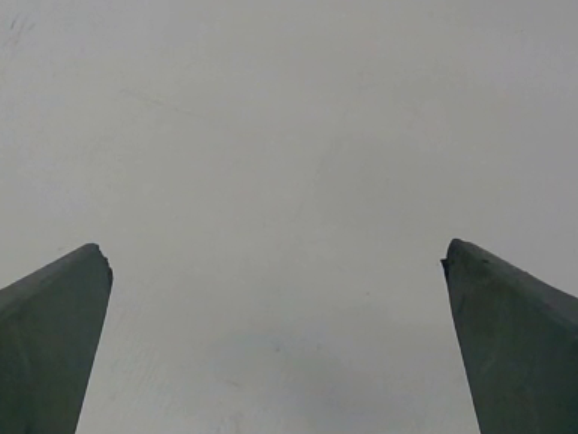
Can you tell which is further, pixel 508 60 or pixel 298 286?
pixel 508 60

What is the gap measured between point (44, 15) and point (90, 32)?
0.054m

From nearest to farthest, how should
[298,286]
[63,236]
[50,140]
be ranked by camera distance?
[298,286] → [63,236] → [50,140]

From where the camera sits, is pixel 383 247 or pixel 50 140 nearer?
pixel 383 247

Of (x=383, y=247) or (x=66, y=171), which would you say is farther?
(x=66, y=171)

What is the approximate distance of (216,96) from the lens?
47.8cm

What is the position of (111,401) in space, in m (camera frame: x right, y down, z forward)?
(-0.121, 0.126, 0.405)

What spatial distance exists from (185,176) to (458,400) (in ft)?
0.828

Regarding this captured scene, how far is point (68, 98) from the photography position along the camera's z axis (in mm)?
495

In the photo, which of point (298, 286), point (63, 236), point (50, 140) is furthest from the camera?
point (50, 140)

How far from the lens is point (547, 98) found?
44.3 cm

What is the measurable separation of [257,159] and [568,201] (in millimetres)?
228

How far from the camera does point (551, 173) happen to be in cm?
42.3

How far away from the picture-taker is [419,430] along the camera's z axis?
14.84 inches

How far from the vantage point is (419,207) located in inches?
16.76

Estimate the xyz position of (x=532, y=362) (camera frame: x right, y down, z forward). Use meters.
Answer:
(0.041, 0.025, 0.101)

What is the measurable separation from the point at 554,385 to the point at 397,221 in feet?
1.096

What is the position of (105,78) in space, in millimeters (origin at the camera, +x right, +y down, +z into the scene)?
(-158, -119, 498)

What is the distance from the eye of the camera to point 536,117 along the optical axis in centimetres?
43.8

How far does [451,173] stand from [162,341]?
0.789 feet

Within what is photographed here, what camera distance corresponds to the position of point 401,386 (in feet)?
1.269

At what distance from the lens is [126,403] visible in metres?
0.403

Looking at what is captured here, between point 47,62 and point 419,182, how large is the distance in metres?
0.341
